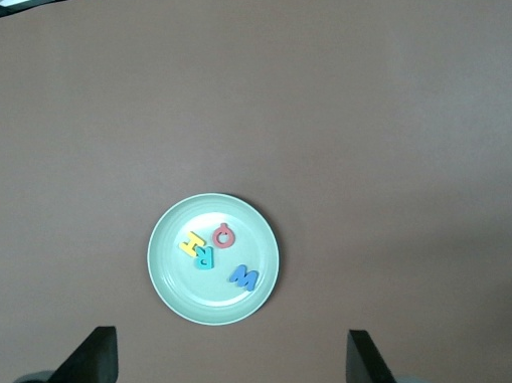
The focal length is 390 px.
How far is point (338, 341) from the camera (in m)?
0.600
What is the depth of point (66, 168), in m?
0.629
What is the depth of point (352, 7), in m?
0.582
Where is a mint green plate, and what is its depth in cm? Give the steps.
Pixel: (204, 296)
Edge pixels: (166, 212), (260, 306)
Size in the image = sqrt((260 - 166)^2 + (306 - 212)^2) = 133 px
Actual size: about 20.1 cm
Depth = focal length * actual size / size in the image = 390 * 20.1 / 133 = 58.9 cm
